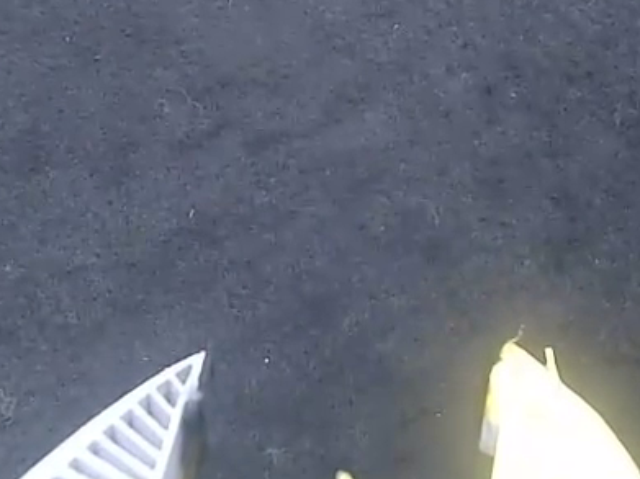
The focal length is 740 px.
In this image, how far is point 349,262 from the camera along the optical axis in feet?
0.695

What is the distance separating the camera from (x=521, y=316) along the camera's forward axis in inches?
8.50

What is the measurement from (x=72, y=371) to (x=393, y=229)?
0.319ft

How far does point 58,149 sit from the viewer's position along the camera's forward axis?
20.7cm

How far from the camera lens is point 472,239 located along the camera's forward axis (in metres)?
0.223

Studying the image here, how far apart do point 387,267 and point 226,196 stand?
0.050 meters

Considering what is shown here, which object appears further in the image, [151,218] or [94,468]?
[151,218]

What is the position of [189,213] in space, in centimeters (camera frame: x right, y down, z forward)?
(-3.7, -0.7, 20.7)

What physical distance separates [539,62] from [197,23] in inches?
4.56

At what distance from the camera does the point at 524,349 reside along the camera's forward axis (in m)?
0.212

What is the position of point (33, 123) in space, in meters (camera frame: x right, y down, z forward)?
(-0.081, -0.033, 0.209)

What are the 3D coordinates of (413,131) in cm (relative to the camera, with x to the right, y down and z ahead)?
(2.9, -3.4, 23.5)

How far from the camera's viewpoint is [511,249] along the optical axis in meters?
0.225

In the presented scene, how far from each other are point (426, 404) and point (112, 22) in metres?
0.147

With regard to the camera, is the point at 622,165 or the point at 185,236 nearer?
the point at 185,236

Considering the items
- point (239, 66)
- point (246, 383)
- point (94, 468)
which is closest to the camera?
point (94, 468)

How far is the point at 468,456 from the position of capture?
0.643 ft

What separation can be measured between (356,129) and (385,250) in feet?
0.134

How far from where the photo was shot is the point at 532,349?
213 mm

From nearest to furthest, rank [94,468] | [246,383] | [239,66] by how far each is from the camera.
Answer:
[94,468], [246,383], [239,66]

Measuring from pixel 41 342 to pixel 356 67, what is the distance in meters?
0.128

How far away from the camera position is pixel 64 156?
20.6 centimetres
